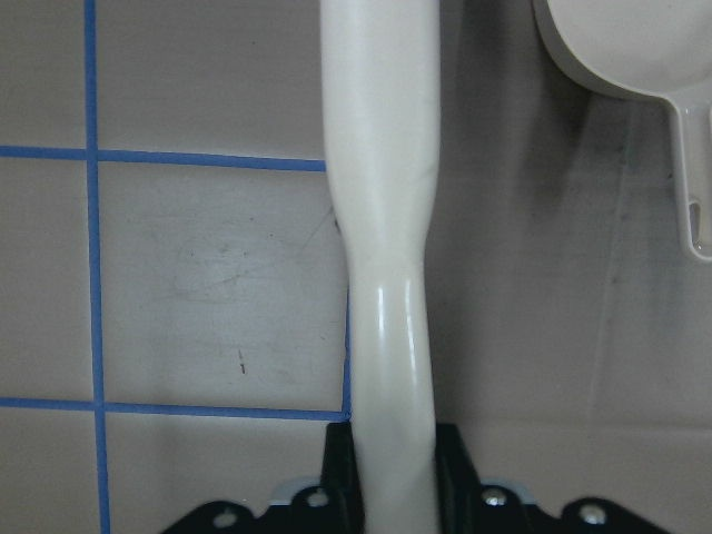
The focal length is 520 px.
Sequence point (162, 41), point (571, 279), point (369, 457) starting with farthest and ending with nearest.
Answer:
1. point (571, 279)
2. point (162, 41)
3. point (369, 457)

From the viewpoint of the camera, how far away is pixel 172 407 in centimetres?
49.1

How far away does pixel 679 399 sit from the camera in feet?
1.652

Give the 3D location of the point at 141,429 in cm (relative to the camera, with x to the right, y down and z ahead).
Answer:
(-21.2, 15.5, 49.4)

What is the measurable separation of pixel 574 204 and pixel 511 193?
5.9 centimetres

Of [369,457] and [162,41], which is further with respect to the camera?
[162,41]

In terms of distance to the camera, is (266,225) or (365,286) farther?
(266,225)

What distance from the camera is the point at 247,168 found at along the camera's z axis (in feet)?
1.488

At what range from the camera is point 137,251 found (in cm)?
46.6

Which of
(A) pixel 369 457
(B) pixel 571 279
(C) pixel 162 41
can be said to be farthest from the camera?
(B) pixel 571 279

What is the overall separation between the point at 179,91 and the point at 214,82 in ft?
0.100

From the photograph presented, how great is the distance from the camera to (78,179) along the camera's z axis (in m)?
0.453

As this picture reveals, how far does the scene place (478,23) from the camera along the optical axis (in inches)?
17.09

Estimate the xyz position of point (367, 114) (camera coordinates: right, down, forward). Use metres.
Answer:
(0.001, -0.043, 0.146)

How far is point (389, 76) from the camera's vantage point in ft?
0.481

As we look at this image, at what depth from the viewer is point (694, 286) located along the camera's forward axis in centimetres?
48.6

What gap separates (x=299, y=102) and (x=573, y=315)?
31.4cm

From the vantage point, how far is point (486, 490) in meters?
0.111

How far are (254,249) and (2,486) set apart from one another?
0.344 meters

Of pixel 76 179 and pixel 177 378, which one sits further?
pixel 177 378

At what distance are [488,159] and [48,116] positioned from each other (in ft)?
1.252

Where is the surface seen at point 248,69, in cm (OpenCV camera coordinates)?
(-9.8, -16.6, 43.8)

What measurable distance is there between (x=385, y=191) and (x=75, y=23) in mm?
415
